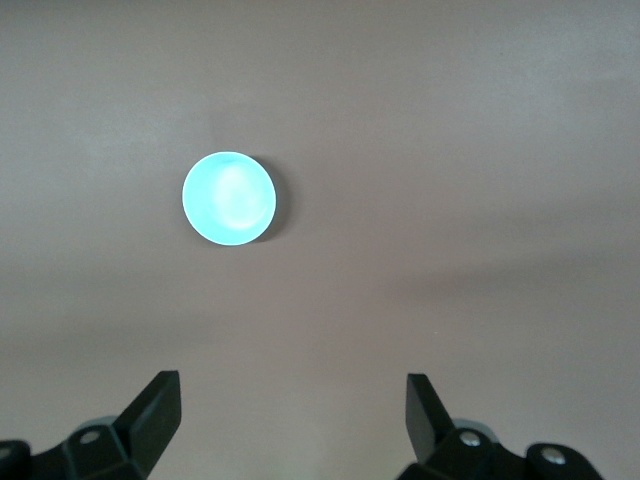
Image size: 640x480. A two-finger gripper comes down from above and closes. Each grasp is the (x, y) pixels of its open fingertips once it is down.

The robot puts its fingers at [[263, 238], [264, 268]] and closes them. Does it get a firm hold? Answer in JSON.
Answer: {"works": false, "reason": "finger_hits_object"}

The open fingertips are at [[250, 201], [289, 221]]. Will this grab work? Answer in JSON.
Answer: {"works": true}

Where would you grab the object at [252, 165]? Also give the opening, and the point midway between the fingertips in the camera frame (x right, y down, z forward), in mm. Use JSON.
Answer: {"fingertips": [[243, 219], [244, 249]], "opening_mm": 42, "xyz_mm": [-108, -10, 532]}

